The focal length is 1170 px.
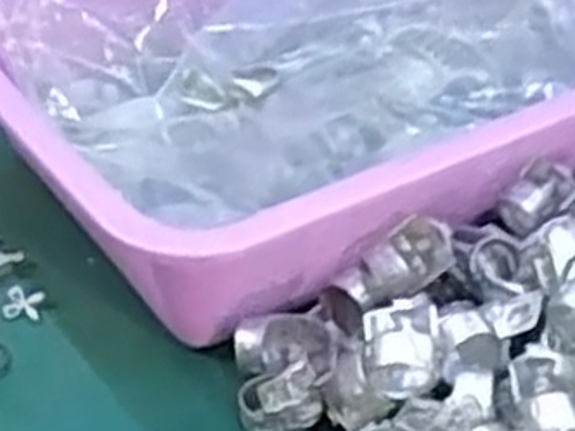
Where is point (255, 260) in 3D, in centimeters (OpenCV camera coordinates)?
(-1.1, 1.5, 38.9)

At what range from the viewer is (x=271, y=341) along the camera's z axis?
427mm

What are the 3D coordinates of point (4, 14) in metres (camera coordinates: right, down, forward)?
(-0.123, -0.087, 0.504)

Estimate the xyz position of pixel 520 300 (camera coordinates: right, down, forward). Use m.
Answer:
(0.080, 0.029, 0.409)

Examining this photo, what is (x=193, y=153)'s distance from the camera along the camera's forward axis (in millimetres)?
484

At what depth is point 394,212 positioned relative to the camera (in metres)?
0.431

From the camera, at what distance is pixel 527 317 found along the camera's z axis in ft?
1.318

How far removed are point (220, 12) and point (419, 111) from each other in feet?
0.346

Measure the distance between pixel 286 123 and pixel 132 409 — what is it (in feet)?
0.459

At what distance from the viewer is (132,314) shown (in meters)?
0.462

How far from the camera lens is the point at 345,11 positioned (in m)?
0.541

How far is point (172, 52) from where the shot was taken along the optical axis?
539mm

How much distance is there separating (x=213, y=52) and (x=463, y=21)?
0.112 meters

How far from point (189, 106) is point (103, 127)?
1.61 inches

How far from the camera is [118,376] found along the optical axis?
43.2cm

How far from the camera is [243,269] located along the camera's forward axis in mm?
390

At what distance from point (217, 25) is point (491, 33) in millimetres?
123

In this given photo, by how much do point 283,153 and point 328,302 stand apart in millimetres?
67
